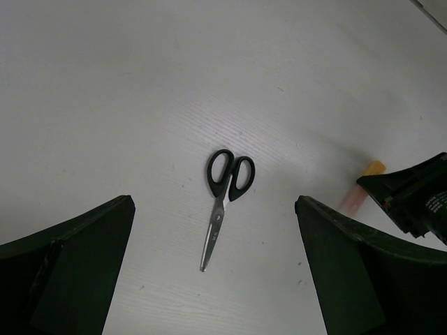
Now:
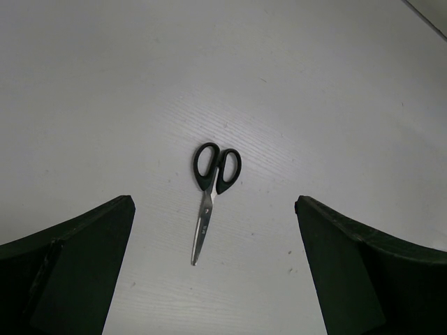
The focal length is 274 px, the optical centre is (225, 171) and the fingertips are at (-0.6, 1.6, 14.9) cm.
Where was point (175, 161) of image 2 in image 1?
[189, 166]
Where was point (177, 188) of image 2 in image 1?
[190, 194]
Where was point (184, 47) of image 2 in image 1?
[203, 53]
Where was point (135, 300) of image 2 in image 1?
[143, 303]
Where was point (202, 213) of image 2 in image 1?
[213, 220]
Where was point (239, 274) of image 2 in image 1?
[247, 283]
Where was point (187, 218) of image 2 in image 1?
[199, 223]
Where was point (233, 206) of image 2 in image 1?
[245, 214]
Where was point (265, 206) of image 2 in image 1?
[276, 216]
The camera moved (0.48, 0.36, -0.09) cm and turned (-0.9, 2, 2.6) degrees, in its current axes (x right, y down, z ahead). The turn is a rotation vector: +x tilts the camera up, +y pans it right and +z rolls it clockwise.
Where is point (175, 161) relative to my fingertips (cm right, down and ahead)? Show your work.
Match in image 1: (189, 166)
Lens distortion: small
With the camera's turn undone = (189, 166) rotated by (0.9, -2, -2.6) degrees = (179, 164)
Disparity in x = 179 − 175 = 4 px, too small to triangulate
Estimated depth ≈ 33.7 cm
Right of the camera = (x − centre x) × depth ÷ focal length = (175 − 225) × 33.7 ÷ 274 = -6.1 cm
Down from the camera = (y − centre y) × depth ÷ focal length = (161 − 171) × 33.7 ÷ 274 = -1.2 cm
From the fingertips = (right, down, depth) − fingertips = (-6.1, -1.2, 33.7) − (-0.6, 1.6, 14.9) = (-5.5, -2.8, 18.8) cm
Is that point where the fingertips would close? no
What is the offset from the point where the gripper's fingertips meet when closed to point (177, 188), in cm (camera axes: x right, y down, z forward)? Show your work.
Match in image 1: (190, 194)
Lens distortion: small
With the camera's turn undone = (190, 194) rotated by (0.9, -2, -2.6) degrees = (181, 192)
Disparity in x = 181 − 177 = 4 px, too small to triangulate
Estimated depth ≈ 33.8 cm
Right of the camera = (x − centre x) × depth ÷ focal length = (177 − 225) × 33.8 ÷ 274 = -5.9 cm
Down from the camera = (y − centre y) × depth ÷ focal length = (188 − 171) × 33.8 ÷ 274 = 2.1 cm
From the fingertips = (right, down, depth) − fingertips = (-5.9, 2.1, 33.8) − (-0.6, 1.6, 14.9) = (-5.3, 0.5, 18.9) cm
Is that point where the fingertips would close? no
